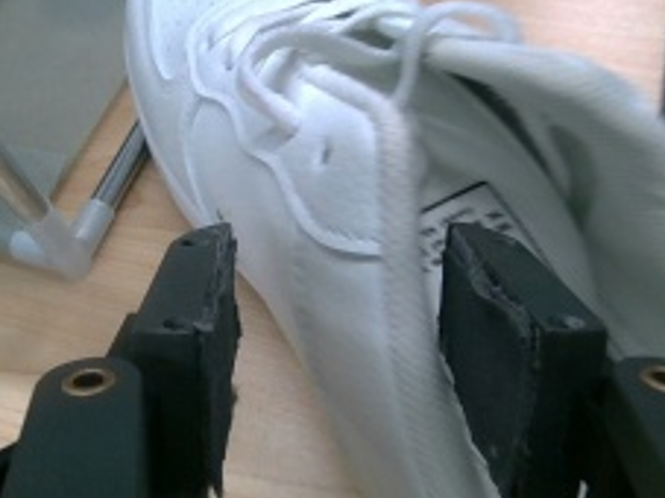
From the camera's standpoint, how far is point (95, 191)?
227mm

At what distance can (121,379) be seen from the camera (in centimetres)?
6.9

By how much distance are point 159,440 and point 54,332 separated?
154 millimetres

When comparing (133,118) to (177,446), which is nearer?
(177,446)

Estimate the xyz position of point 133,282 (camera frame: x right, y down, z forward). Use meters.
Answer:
(-0.069, 0.012, 0.216)

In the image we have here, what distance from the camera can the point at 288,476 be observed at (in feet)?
0.587

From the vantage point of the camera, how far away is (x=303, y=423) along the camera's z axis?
0.186 metres

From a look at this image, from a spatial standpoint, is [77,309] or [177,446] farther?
[77,309]

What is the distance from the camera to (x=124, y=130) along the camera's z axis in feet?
0.814

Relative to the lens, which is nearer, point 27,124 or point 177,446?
point 177,446

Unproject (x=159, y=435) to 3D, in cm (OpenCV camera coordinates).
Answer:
(-2.0, 2.2, 7.3)

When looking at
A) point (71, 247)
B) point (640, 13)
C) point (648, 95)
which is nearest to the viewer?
point (71, 247)

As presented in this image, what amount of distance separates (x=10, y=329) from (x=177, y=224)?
0.221ft

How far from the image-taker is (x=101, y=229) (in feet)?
0.724

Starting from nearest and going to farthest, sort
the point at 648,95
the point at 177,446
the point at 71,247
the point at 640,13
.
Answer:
the point at 177,446, the point at 71,247, the point at 648,95, the point at 640,13

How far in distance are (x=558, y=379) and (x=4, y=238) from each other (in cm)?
20.7

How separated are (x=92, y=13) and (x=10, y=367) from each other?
17.0 cm

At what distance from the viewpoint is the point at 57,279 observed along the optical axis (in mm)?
220

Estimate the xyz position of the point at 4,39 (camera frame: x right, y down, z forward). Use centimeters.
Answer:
(-15.2, -9.7, 28.3)

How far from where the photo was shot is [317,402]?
0.617 feet

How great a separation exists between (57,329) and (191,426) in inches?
6.15

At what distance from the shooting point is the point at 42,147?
24.6 cm

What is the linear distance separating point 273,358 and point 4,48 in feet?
0.657
